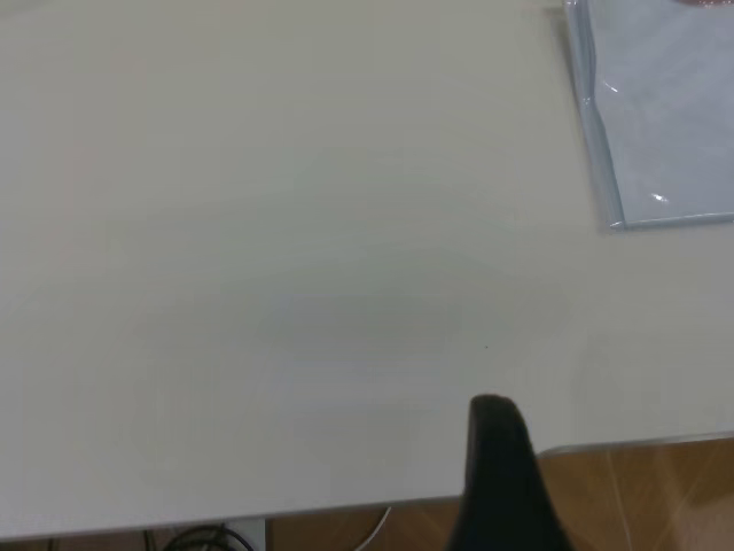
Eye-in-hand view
Prompt: closer to camera: the spot at pixel (107, 261) or the spot at pixel (155, 29)?
Response: the spot at pixel (107, 261)

Prompt: From where the camera is, is the spot at pixel (568, 61) the more distant one compared to the spot at pixel (9, 388)? (Y/N)
Response: Y

Prompt: Looking at this photo, what's the depth of the spot at pixel (496, 79) in cm?
Response: approx. 58.8 centimeters

Prompt: Distance of the spot at pixel (557, 114) from the lens in cm?
Response: approx. 57.2 centimeters

Prompt: what depth is the spot at pixel (426, 33) at
Use cm.
Response: approx. 61.0 centimeters

Prompt: Give the 3D distance separating the spot at pixel (155, 29) and the spot at pixel (557, 114). Use cm.
Response: approx. 35.0 centimeters

